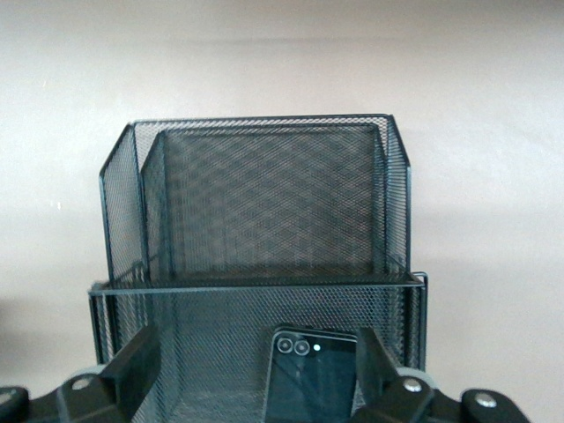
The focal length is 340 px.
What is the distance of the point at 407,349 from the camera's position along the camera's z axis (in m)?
0.274

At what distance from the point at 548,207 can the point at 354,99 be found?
255mm

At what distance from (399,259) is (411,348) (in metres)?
0.071

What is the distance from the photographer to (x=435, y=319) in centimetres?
40.5

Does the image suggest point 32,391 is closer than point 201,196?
No

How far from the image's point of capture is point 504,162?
38.2 centimetres

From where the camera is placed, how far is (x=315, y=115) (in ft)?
1.030

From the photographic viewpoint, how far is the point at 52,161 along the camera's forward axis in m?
0.394

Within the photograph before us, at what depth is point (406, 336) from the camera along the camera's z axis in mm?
274

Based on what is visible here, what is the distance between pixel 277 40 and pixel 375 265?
27.5 cm

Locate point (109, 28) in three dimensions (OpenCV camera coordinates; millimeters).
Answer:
(-194, -205, 375)

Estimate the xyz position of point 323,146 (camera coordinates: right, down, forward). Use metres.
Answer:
(0.044, -0.074, 0.383)

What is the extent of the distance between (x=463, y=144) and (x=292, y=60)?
0.213m

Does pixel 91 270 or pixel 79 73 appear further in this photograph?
pixel 91 270

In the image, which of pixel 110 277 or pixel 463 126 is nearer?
pixel 110 277

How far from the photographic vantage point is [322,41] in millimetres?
371

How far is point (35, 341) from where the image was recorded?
1.380 feet
